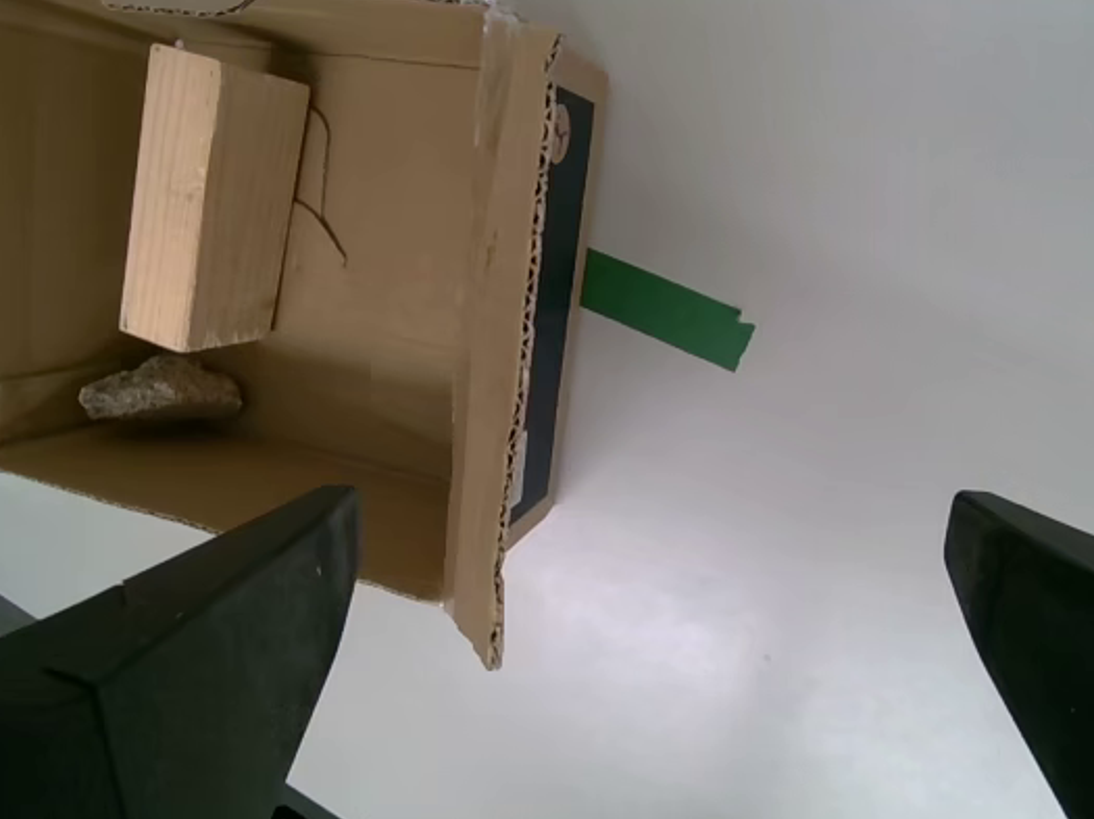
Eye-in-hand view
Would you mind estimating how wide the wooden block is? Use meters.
0.064 m
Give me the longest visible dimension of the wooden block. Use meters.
0.119 m
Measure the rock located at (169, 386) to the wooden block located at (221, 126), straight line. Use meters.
0.125 m
